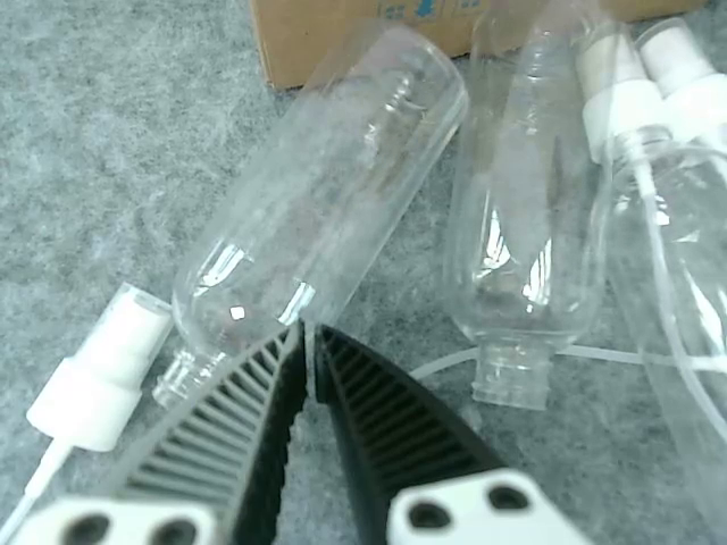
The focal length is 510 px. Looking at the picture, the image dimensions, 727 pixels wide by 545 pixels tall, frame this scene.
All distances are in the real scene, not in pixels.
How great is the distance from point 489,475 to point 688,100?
0.527 feet

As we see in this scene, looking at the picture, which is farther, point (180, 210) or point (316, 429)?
point (180, 210)

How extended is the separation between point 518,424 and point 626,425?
35mm

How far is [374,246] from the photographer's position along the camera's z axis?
16.7 centimetres

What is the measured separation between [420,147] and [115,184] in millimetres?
105

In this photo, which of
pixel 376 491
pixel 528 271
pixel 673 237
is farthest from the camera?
pixel 673 237

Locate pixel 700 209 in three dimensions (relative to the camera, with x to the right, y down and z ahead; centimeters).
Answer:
(11.4, -2.2, 17.3)

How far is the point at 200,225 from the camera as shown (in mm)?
173

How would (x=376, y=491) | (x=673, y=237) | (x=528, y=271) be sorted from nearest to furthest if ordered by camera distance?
1. (x=376, y=491)
2. (x=528, y=271)
3. (x=673, y=237)

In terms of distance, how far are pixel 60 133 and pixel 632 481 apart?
22.1 centimetres

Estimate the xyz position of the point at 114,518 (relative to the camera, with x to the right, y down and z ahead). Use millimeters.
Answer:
(-34, 33, 70)

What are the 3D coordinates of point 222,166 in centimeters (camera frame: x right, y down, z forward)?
(-4.9, -3.8, 17.9)

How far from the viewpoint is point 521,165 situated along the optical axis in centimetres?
15.0

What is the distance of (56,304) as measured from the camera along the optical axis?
0.165m

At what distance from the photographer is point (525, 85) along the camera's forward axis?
15.7 centimetres

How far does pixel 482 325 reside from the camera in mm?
148

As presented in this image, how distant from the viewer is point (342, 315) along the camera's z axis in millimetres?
167

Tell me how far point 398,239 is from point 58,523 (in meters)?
0.127

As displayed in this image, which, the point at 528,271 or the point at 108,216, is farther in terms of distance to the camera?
the point at 108,216

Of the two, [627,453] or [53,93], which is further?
[53,93]

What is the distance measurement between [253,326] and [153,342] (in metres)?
0.034

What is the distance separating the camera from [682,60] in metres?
0.188

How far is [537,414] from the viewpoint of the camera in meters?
0.159
